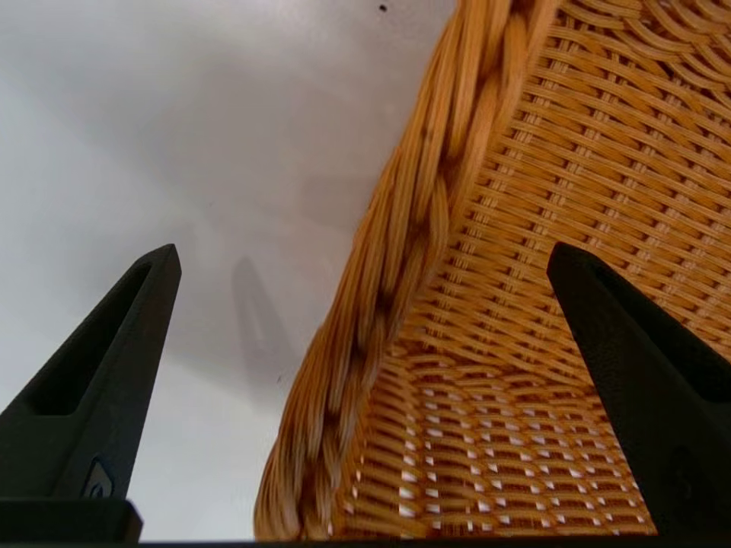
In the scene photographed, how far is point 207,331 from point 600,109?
16.4 centimetres

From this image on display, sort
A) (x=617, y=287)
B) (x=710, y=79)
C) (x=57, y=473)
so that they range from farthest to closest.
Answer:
1. (x=710, y=79)
2. (x=617, y=287)
3. (x=57, y=473)

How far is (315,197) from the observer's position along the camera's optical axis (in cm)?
17.2

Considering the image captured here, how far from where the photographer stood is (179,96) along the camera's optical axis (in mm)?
148

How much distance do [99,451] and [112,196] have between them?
4.18 inches

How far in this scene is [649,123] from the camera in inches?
7.31

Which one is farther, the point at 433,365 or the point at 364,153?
the point at 433,365

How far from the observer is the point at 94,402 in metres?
0.072

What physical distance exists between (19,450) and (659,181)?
0.214 meters

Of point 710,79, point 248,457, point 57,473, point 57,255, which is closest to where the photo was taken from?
point 57,473

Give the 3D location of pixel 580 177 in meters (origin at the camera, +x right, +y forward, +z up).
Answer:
(0.079, 0.187, 0.036)

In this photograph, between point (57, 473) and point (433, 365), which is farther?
point (433, 365)

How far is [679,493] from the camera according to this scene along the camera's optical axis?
0.262 ft

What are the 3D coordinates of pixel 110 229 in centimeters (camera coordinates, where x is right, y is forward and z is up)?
(-8.6, 15.9, 1.5)

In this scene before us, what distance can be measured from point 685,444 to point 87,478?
0.298ft

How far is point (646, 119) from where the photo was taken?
18.5 cm

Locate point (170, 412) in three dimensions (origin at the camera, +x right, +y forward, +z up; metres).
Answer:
(-0.080, 0.195, -0.056)

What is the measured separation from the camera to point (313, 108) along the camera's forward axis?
0.159 meters

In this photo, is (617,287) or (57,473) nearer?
(57,473)

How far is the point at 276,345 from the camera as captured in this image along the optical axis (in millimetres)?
194

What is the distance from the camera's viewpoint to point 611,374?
0.100 m

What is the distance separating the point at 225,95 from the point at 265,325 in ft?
0.278

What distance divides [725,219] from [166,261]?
0.698ft
